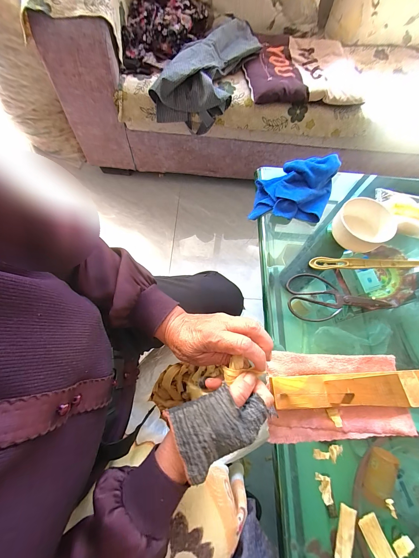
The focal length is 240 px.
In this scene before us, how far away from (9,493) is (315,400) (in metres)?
0.367

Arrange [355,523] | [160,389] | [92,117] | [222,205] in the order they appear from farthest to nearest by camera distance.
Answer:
[222,205] > [92,117] > [160,389] > [355,523]

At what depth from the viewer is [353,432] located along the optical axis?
1.212 feet

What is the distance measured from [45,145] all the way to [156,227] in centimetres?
67.9

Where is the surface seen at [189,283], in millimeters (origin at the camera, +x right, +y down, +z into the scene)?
(-36, 8, 435)

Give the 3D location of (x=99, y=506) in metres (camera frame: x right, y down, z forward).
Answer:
(-0.099, 0.206, 0.215)

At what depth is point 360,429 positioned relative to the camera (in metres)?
0.372

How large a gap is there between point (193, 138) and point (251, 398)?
0.943 meters

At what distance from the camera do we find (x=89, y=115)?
0.849 metres

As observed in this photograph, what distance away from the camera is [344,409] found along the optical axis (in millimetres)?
384

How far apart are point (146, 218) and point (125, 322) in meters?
0.814

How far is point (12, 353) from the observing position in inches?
6.66

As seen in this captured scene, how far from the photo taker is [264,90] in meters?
0.761

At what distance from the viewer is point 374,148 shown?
3.011 ft

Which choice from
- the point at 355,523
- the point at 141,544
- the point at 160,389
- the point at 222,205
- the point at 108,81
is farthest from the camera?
the point at 222,205

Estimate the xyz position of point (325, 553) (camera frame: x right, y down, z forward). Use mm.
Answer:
(259, 613, 532)

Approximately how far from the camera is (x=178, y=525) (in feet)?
0.959

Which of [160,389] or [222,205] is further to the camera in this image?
[222,205]

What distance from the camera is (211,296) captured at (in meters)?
0.422

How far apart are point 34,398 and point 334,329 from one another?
0.669m

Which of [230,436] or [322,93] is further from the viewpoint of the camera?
[322,93]

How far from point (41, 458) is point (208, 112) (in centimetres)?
91.0

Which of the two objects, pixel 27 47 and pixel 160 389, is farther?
pixel 27 47
